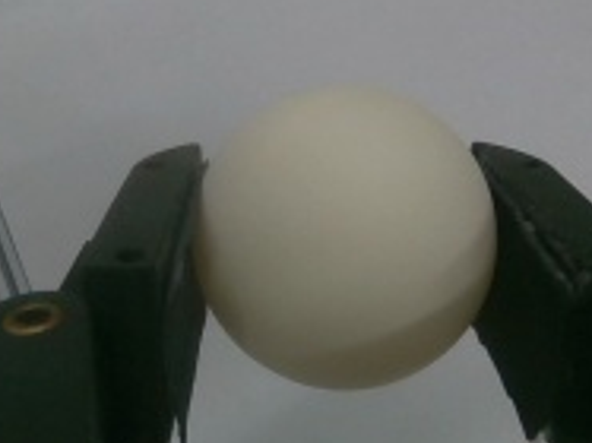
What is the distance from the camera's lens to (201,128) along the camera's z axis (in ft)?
0.732

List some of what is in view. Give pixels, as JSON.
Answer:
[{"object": "white ball", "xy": [346, 235]}]

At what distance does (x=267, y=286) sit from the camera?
80mm

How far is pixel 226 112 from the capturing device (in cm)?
22.8

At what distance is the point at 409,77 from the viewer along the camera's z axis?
249 mm

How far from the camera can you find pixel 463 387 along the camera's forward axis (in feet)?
0.662

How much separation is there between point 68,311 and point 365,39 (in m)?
0.206

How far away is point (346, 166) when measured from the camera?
0.065m

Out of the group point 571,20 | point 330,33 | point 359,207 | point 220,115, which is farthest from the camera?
point 571,20

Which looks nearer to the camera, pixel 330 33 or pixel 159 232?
pixel 159 232

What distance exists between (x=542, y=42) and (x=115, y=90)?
167 mm

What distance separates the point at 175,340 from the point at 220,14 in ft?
0.627

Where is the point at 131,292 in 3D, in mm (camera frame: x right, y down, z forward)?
(-17, 7, 72)

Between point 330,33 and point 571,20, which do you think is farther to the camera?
point 571,20

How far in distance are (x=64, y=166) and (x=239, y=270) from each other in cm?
14.2

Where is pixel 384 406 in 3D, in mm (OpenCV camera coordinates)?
(24, 50, 195)

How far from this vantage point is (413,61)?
0.830 ft

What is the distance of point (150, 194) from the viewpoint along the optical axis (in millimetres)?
87
